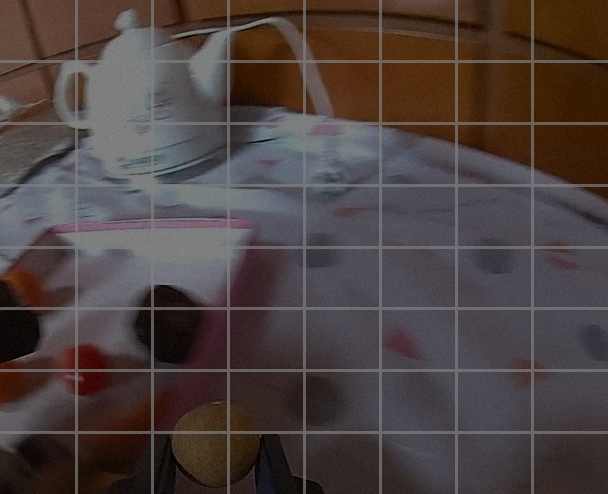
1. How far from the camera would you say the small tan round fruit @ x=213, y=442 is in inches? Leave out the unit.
3.9
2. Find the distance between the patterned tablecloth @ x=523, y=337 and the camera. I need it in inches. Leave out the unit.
9.3
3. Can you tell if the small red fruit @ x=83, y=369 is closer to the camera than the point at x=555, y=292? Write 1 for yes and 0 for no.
1
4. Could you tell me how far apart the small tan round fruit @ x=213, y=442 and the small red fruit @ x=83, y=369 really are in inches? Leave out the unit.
5.0
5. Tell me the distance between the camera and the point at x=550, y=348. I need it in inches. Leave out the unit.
9.1
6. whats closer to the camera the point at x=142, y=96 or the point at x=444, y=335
point at x=444, y=335
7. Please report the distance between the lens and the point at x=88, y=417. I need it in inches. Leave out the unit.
7.1
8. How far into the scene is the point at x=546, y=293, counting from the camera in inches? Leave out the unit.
10.5
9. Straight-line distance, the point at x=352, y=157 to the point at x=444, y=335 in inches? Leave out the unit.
10.0
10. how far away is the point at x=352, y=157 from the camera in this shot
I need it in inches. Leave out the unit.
17.3
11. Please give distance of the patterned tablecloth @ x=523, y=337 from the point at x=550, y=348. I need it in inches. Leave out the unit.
0.8
